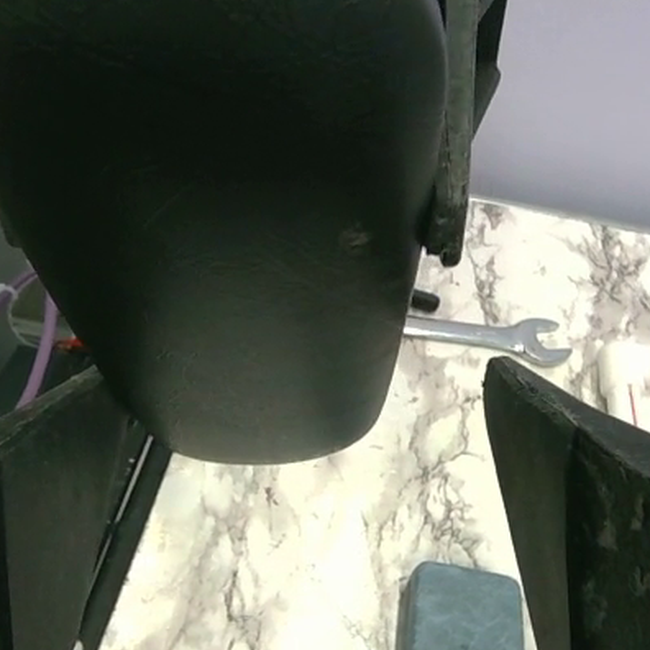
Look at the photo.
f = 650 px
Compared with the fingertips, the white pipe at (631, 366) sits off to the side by ten inches right.
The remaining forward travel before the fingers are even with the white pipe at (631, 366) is eight inches.
